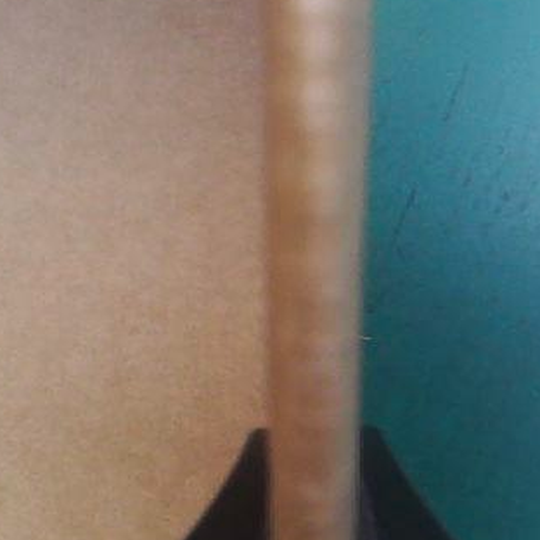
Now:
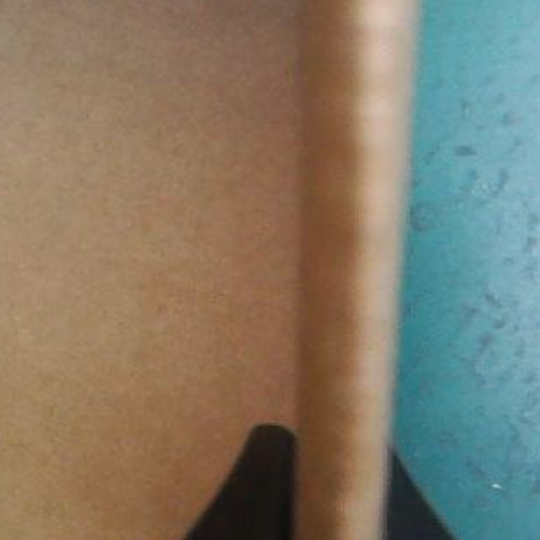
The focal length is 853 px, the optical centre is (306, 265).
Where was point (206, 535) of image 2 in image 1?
on the gripper
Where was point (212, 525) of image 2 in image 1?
on the gripper
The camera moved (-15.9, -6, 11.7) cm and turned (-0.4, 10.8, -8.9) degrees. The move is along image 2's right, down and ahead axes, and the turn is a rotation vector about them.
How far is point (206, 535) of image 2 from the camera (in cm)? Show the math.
Same point in image 1: it moves with the camera, so can't triangulate
Depth by eye ≈ 8.9 cm
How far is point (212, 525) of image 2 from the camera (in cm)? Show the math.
Same point in image 1: it moves with the camera, so can't triangulate
Depth by eye ≈ 9.2 cm
